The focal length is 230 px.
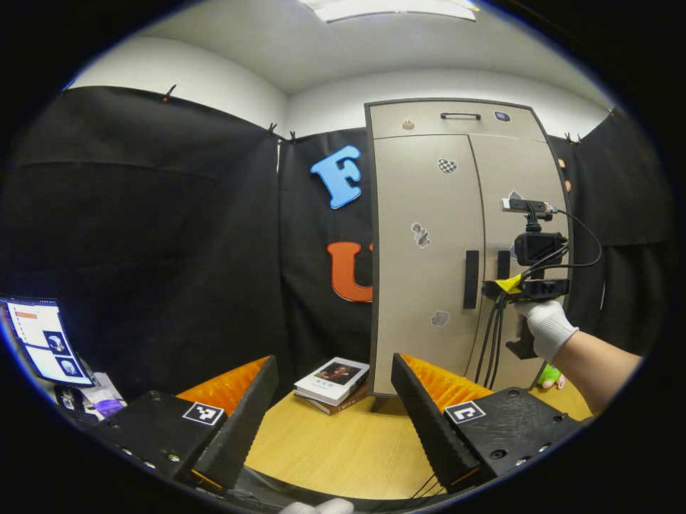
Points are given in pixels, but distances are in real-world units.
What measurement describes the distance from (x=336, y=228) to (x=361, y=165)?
1.224 feet

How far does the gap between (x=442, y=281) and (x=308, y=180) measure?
0.90m

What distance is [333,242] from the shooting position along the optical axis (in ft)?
3.49

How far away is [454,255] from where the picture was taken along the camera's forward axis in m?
0.47

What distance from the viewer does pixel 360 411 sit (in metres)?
0.62

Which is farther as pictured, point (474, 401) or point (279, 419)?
point (279, 419)

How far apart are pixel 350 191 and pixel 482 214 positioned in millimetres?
699

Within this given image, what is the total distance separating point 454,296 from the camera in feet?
1.57

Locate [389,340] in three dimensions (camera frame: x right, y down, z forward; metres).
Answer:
(0.119, 0.242, 0.543)

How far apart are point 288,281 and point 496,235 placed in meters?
0.94

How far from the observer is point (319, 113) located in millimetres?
1399

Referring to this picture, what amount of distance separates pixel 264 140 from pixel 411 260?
975 millimetres

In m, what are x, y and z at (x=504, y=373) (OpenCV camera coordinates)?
(0.441, 0.354, 0.429)

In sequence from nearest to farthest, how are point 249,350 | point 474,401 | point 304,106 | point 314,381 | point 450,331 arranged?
point 474,401
point 450,331
point 314,381
point 249,350
point 304,106

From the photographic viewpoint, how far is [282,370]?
1.02 metres

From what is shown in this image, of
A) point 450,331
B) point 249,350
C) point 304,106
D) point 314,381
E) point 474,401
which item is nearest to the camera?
point 474,401

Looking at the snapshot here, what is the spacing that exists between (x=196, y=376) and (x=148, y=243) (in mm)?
585

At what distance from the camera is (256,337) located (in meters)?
0.92

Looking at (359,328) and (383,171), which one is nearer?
(383,171)

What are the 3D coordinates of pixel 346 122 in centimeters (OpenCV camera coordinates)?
(3.1, -105.2, 132.1)

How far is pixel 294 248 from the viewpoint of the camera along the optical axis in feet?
3.59

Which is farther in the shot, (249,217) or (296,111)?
(296,111)

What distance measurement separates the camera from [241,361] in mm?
829
